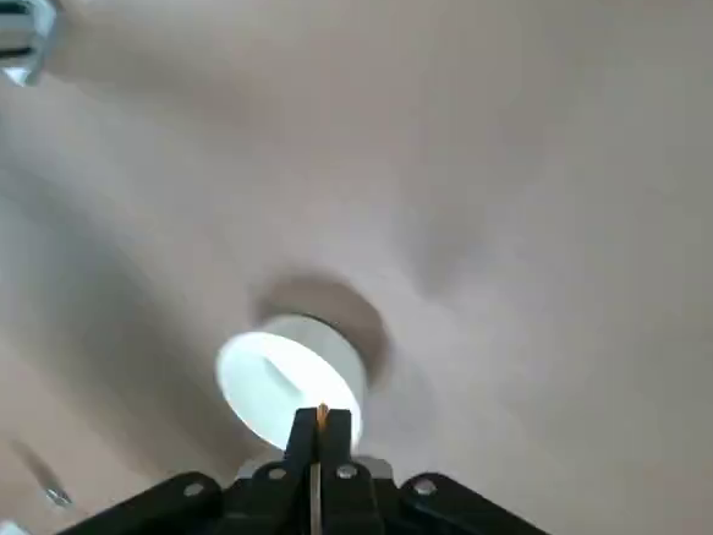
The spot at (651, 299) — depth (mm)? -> Roughly 265 mm from the viewpoint.
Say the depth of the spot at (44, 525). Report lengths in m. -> 0.833 m, roughly.
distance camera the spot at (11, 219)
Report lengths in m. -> I'd say 0.461 m.
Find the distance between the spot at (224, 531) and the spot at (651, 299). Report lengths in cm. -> About 26.4 cm.
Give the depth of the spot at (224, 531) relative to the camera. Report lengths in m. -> Somewhere near 0.081 m.
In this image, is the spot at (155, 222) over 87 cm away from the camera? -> No
